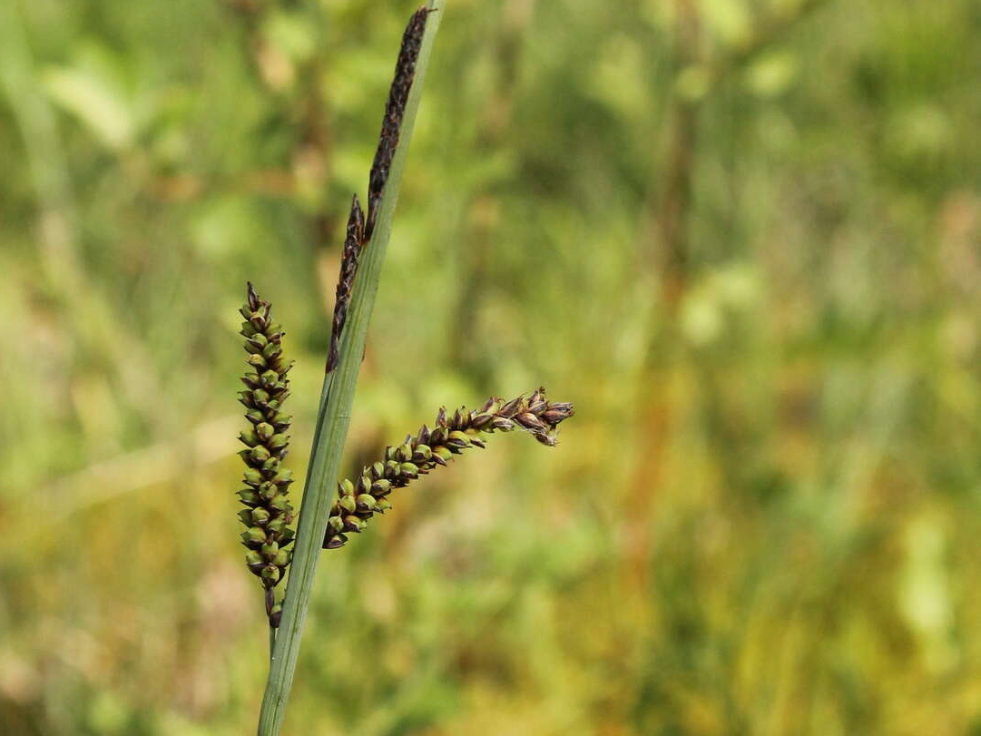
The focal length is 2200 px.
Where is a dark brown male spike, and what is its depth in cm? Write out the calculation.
Pixel: (395, 114)
Edge pixels: (363, 240), (420, 6)
Size in pixels = √((420 - 363)² + (240 - 6)²) = 241 px
Actual size ≈ 1.9 cm
Depth = focal length · actual size / size in pixels = 2200 · 1.9 / 241 = 17.3 cm
